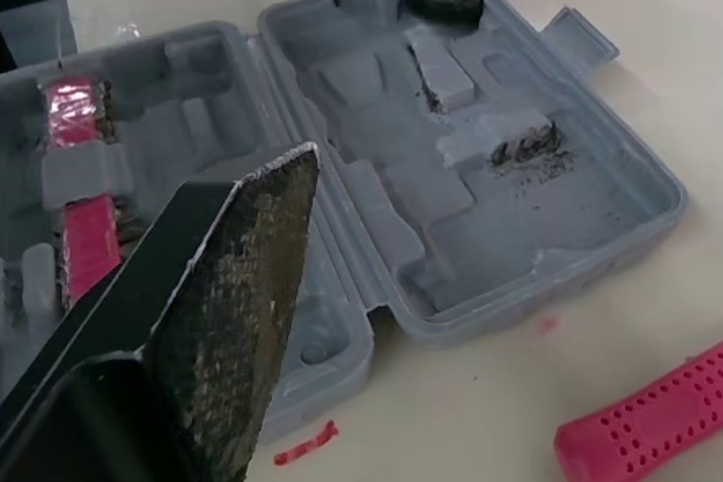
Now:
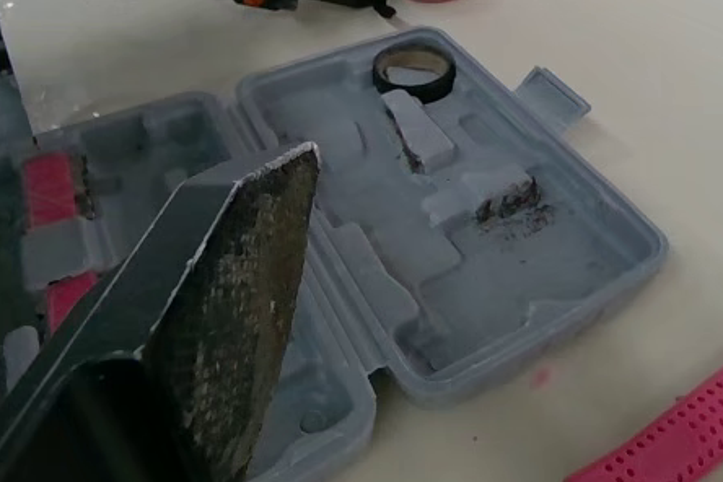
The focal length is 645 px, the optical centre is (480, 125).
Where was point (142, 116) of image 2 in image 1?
[164, 44]
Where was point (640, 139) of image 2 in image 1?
[675, 87]
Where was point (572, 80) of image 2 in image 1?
[608, 23]
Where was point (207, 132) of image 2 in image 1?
[227, 63]
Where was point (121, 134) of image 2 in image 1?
[144, 60]
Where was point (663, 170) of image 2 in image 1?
[697, 121]
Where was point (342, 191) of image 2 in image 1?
[358, 127]
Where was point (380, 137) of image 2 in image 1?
[401, 74]
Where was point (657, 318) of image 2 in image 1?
[673, 274]
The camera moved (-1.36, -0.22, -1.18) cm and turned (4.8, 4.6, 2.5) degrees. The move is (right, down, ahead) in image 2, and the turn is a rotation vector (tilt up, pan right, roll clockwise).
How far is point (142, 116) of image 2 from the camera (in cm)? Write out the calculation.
Match in image 1: (164, 44)
Lens distortion: small
Without the rotation = (164, 44) rotated by (-4.8, -4.6, -2.5) degrees = (97, 112)
Disparity in x = 97 − 142 = -45 px
Pixels from centre = 97 − 480 = -383 px
Depth = (focal length × move right − pixels from centre × move ahead) / disparity = (645 × (-1.36) − (-383) × (-1.18)) / (-45) = (-877.2 − 451.94) / (-45) = -1329.14 / (-45) = 29.5 cm
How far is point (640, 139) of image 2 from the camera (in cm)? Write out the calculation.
Match in image 1: (675, 87)
Lens distortion: small
Without the rotation = (675, 87) rotated by (-4.8, -4.6, -2.5) degrees = (619, 134)
Disparity in x = 619 − 640 = -21 px
Pixels from centre = 619 − 480 = 139 px
Depth = (focal length × move right − pixels from centre × move ahead) / disparity = (645 × (-1.36) − 139 × (-1.18)) / (-21) = (-877.2 − (-164.02)) / (-21) = -713.18 / (-21) = 34.0 cm
